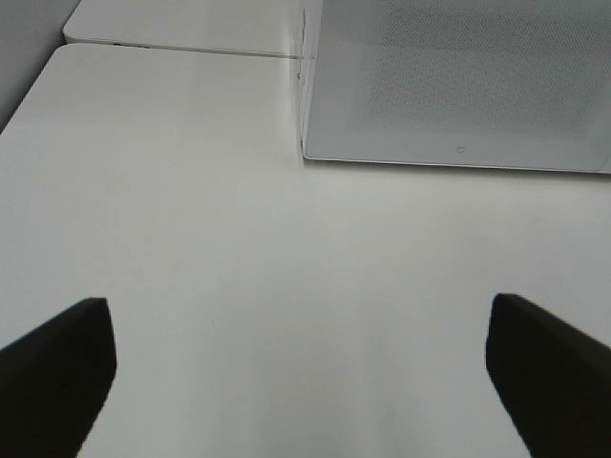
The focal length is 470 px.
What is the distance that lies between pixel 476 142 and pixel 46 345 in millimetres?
449

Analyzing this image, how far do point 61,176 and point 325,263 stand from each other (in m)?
0.282

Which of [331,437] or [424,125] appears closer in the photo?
[331,437]

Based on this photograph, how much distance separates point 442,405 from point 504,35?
11.51 inches

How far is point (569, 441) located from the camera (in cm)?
9.0

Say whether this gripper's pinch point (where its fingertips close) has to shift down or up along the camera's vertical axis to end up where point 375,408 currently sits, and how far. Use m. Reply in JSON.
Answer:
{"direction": "down", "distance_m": 0.112}

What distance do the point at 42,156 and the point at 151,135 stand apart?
111mm

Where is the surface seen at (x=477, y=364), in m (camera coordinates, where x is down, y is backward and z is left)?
(0.120, -0.365, -0.134)

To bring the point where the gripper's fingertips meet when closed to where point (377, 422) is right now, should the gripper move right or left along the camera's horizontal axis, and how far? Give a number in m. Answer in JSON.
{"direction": "right", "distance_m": 0.052}

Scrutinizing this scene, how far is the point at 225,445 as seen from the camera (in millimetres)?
318

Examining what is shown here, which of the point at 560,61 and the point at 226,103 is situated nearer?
the point at 560,61

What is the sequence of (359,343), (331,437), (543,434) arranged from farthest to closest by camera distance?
(359,343) > (331,437) > (543,434)

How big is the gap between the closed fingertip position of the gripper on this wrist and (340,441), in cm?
24.1

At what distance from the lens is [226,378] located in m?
0.349

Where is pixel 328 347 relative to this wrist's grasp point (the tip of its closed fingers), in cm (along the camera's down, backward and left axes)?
(7.8, -24.9, -2.0)

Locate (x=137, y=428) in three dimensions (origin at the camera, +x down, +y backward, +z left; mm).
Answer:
(150, -322, 112)

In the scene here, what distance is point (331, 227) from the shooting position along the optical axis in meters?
0.451

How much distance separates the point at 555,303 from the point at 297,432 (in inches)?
9.61

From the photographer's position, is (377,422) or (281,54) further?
(281,54)

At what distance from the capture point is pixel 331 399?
343 mm

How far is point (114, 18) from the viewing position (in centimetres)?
70.3

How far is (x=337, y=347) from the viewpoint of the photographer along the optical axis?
1.214 ft

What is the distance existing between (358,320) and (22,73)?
0.500m

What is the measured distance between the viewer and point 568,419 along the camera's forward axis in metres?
0.090

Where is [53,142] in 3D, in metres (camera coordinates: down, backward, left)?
(-0.071, -0.514, 0.270)

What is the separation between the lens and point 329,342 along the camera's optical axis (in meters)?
0.373

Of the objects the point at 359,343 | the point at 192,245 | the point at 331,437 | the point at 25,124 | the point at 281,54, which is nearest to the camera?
the point at 331,437
